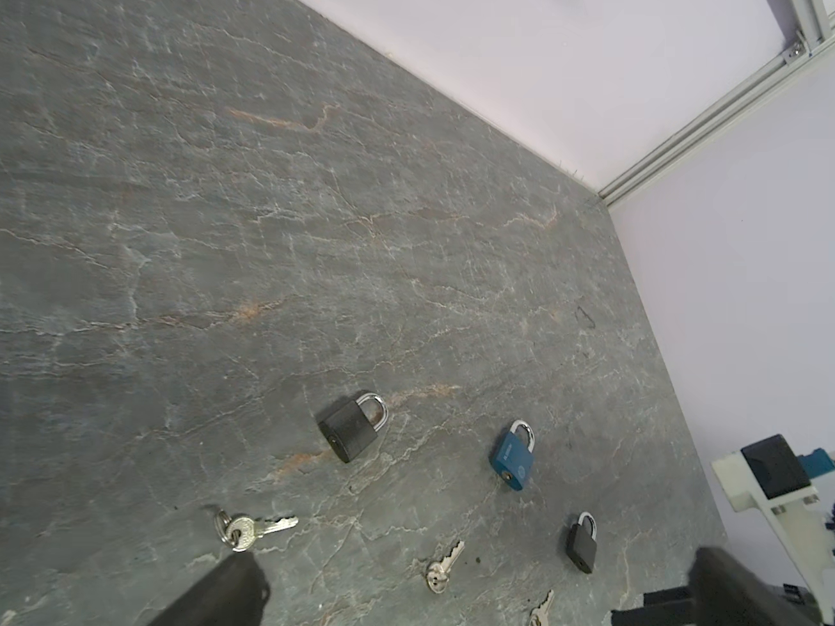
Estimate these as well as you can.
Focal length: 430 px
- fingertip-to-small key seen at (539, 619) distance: 318 mm.
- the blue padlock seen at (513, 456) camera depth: 390 mm.
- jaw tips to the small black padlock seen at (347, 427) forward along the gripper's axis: 177 mm.
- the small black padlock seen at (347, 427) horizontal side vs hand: Left.
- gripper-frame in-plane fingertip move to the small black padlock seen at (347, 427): Left by 80 mm; down by 100 mm.
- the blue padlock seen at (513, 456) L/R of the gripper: Right.
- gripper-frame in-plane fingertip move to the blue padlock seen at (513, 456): Right by 45 mm; down by 181 mm.
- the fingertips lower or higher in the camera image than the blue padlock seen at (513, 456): Lower.
